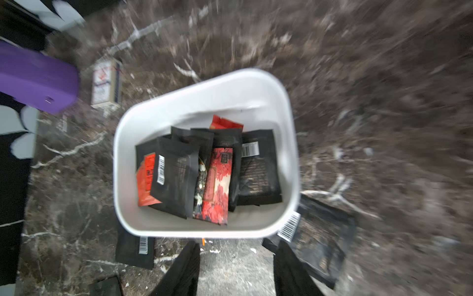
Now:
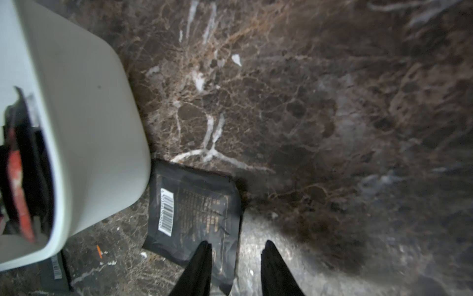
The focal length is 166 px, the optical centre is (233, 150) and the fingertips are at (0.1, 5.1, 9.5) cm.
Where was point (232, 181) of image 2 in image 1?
[352, 218]
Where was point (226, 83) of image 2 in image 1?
[358, 161]
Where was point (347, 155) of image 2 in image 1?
[429, 222]
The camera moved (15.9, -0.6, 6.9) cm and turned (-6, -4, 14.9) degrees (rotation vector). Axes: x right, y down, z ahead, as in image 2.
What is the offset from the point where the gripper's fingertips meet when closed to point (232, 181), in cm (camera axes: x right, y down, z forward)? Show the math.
In image 1: (352, 218)
Lens distortion: small
Without the rotation = (352, 218) rotated by (6, 4, -14.9) degrees = (379, 167)
Shift in x = 379 − 232 = 147 px
Pixels from centre = 379 − 233 = 146 px
Depth = (focal length × move right − pixels from centre × move ahead) ÷ shift = (166 × 15.9 − 146 × 6.9) ÷ 147 = (2639.4 − 1007.4) ÷ 147 = 1632 ÷ 147 = 11.1 cm
Right of the camera ≈ -0.1 cm
Down from the camera ≈ 1.9 cm
Offset = (right, down, depth) − fingertips = (-0.1, 1.9, 11.1) − (0.1, 5.1, 9.5) = (-0.2, -3.2, 1.6) cm
Between the fingers? no
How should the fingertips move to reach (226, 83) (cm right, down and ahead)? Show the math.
In image 1: (358, 161)
Lens distortion: small
Without the rotation = (358, 161) rotated by (6, 4, -14.9) degrees = (375, 108)
Shift in x = 375 − 226 = 149 px
Pixels from centre = 375 − 233 = 142 px
Depth = (focal length × move right − pixels from centre × move ahead) ÷ shift = (166 × 15.9 − 142 × 6.9) ÷ 149 = (2639.4 − 979.8) ÷ 149 = 1659.6 ÷ 149 = 11.1 cm
Right of the camera ≈ -0.5 cm
Down from the camera ≈ -4.2 cm
Offset = (right, down, depth) − fingertips = (-0.5, -4.2, 11.1) − (0.1, 5.1, 9.5) = (-0.6, -9.3, 1.6) cm
Between the fingers? no
